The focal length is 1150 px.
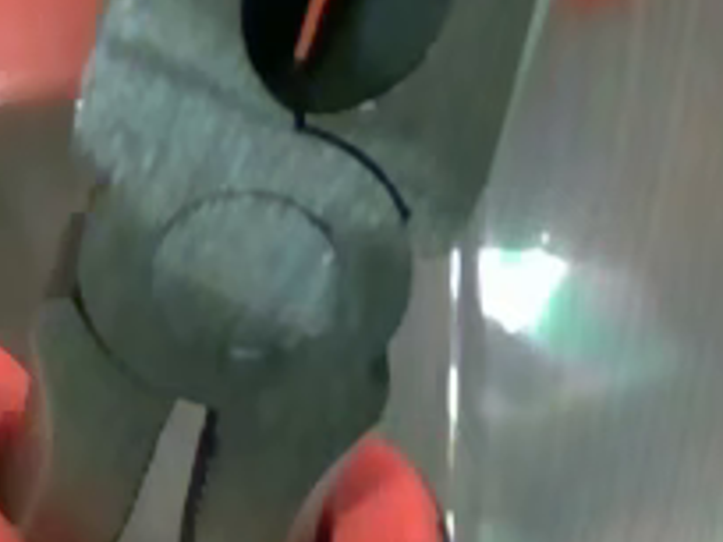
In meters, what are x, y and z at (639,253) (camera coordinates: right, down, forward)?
(0.047, -0.003, 0.197)

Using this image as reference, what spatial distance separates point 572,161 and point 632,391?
4.6 centimetres

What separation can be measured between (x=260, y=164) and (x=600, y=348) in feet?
0.47

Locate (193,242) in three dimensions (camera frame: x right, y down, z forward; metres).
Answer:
(-0.010, -0.002, 0.067)

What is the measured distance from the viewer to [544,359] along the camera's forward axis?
0.639ft

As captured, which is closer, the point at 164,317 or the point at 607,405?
the point at 164,317

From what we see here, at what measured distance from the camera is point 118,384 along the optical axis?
71 millimetres

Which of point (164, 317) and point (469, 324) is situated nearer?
point (164, 317)

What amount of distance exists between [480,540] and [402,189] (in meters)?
0.15

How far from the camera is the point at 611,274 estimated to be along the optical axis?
196mm

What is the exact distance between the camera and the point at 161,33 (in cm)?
6.4

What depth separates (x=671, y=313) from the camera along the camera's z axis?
204 mm

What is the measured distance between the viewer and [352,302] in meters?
0.07

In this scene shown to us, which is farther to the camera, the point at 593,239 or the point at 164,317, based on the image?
the point at 593,239

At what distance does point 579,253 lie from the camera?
0.19 m

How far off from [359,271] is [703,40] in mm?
139

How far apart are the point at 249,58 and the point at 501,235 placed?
0.12 metres

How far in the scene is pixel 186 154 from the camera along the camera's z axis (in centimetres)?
6.5

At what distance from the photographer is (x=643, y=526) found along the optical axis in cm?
21.7

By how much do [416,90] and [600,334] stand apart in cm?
14.1

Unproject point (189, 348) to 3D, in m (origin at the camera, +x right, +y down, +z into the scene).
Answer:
(-0.010, 0.005, 0.069)
